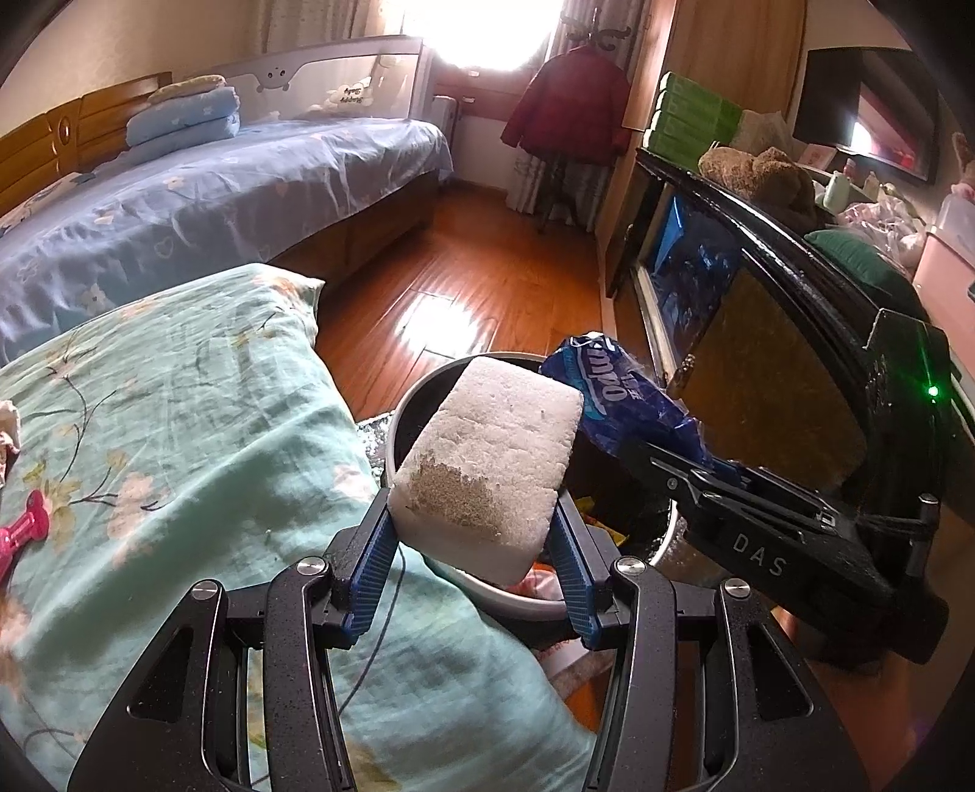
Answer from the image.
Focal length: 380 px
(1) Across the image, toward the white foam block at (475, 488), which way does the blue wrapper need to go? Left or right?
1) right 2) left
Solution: 2) left
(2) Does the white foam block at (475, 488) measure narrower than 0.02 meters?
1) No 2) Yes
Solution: 1) No
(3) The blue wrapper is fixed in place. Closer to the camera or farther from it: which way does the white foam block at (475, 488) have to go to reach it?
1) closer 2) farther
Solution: 2) farther
